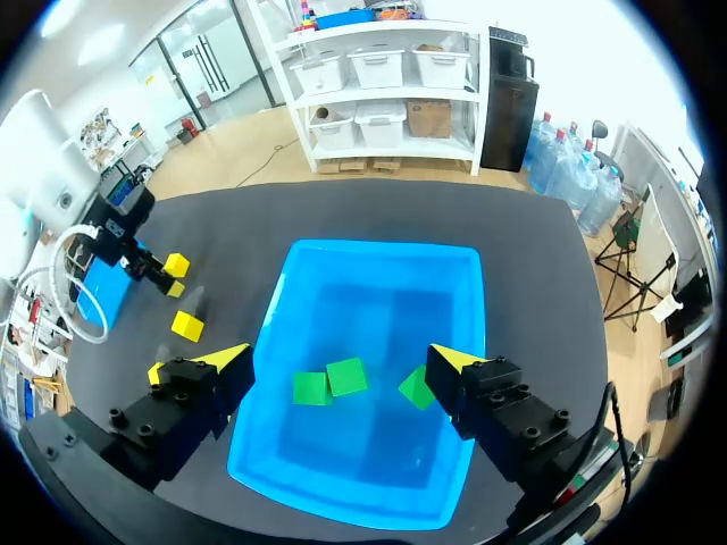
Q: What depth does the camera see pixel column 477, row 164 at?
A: About 1241 mm.
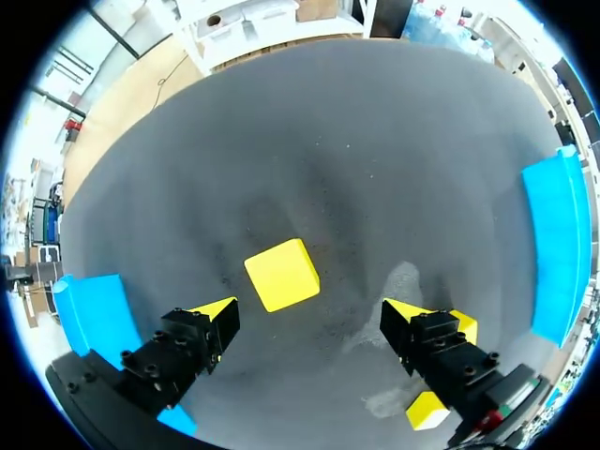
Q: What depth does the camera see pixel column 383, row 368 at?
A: About 117 mm.
